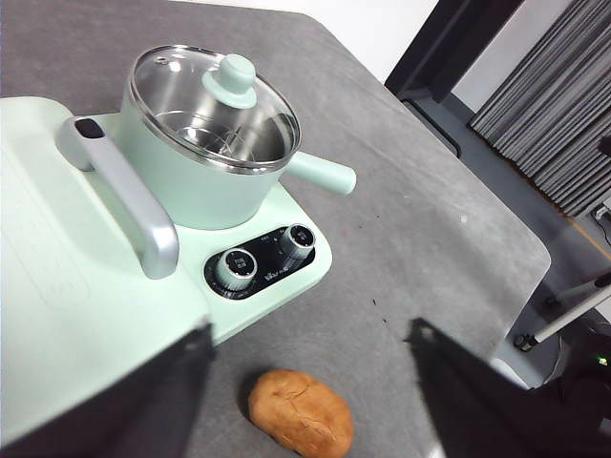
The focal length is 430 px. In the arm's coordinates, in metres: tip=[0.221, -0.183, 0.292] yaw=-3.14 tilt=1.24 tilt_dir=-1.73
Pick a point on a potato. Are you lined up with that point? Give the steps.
Potato: at (301, 413)
Where the gripper would land if lowered vertically: below the picture
Offset right in the picture ≈ 0.090 m
Offset up in the picture ≈ 0.091 m
Picture right, in the arm's axes = (cos(yaw), sin(yaw)) = (cos(-3.14), sin(-3.14)) = (-1.000, -0.002)
Picture up, in the arm's axes = (-sin(yaw), cos(yaw)) = (0.002, -1.000)
Move = offset right · picture right + offset up · picture up = 0.090 · (-1.000, -0.002) + 0.091 · (0.002, -1.000) = (-0.090, -0.091) m
Target = tip + move = (0.221, -0.183) + (-0.090, -0.091) = (0.131, -0.274) m
Length of the move = √((-0.090)² + (-0.091)²) = 0.128 m
Lined up (within 0.02 m)? 0.128 ≥ 0.02, so no
